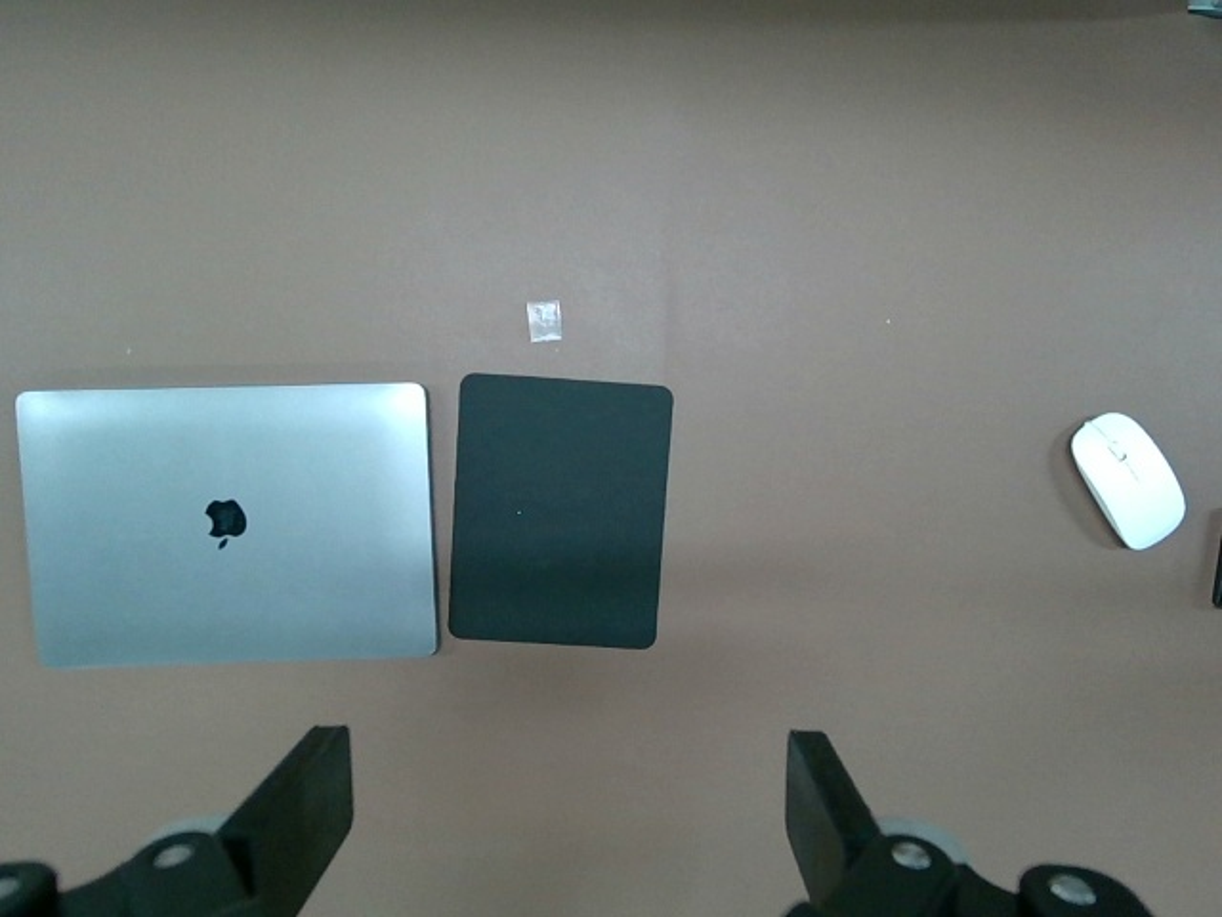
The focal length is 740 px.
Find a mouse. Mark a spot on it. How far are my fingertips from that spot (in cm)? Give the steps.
Where the fingertips would meet: at (570, 746), depth ≈ 16.4 cm
Mouse: at (1127, 480), depth ≈ 57.1 cm
Ahead = object depth − fingertip depth = 57.1 − 16.4 = 40.7 cm
Right of the fingertips ≈ 40.7 cm
Down from the fingertips ≈ -5.2 cm
Straight-line distance = √(ahead² + right² + down²) = √(40.7² + 40.7² + (-5.2)²) = 57.8 cm
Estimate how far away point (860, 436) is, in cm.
58.0
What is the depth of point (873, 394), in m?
0.577
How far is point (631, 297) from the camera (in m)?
0.565
